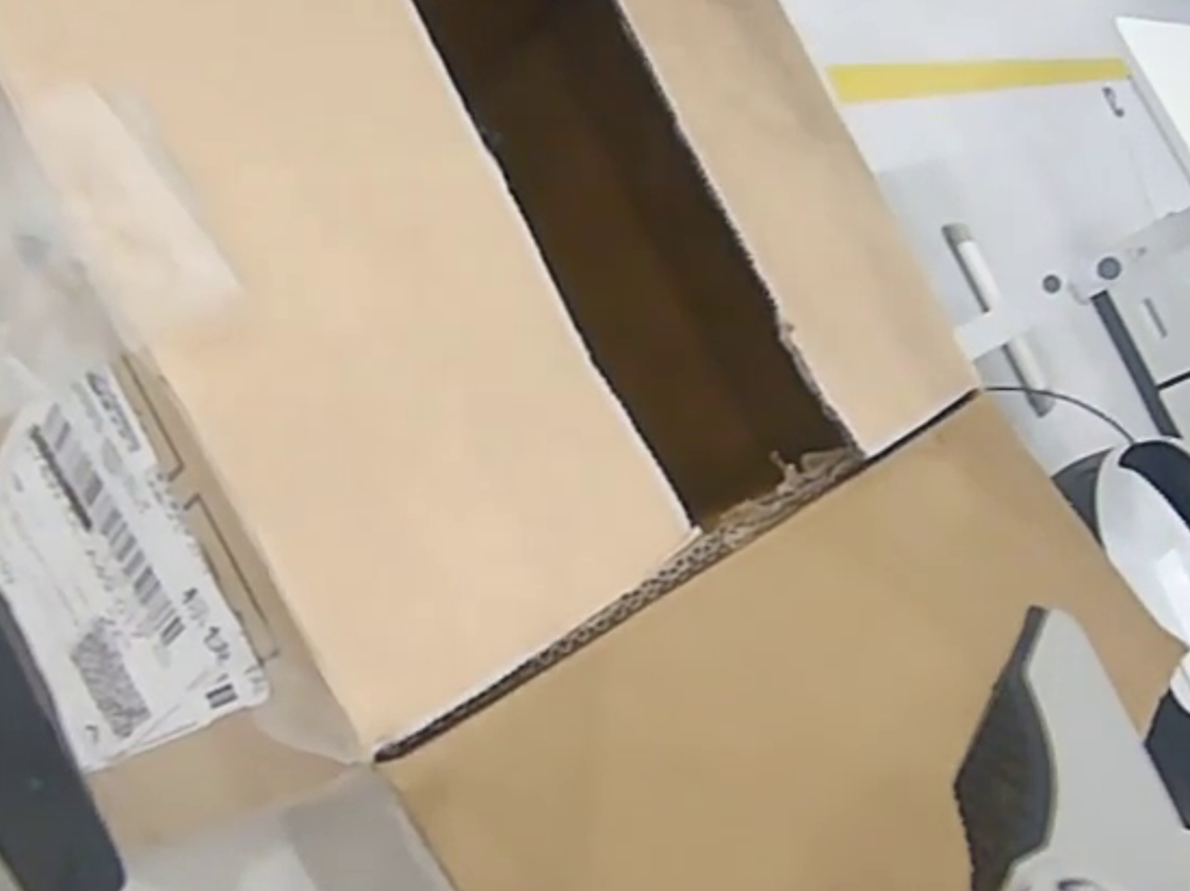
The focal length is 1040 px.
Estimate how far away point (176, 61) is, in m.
0.208
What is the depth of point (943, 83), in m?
2.772
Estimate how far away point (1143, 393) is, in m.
2.805
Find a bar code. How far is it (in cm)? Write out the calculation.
Location: (96, 657)
Edge pixels: (86, 628), (131, 736)
Apparent size = sqrt((131 - 86)^2 + (736 - 628)^2) = 117 px
True size ≈ 2.8 cm
Distance from the camera = focal length * true size / apparent size = 1040 * 2.8 / 117 = 24.9 cm
